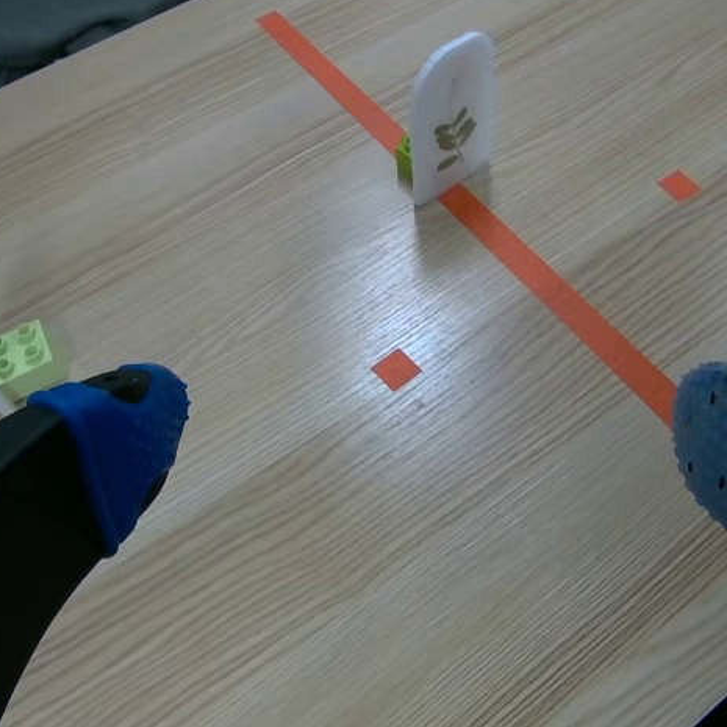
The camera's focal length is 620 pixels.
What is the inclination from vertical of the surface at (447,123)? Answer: 3°
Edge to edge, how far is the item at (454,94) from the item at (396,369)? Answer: 0.099 m
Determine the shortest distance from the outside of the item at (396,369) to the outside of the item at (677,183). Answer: 0.192 m
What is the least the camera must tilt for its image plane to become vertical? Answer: 63°
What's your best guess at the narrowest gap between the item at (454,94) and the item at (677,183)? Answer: 0.105 m
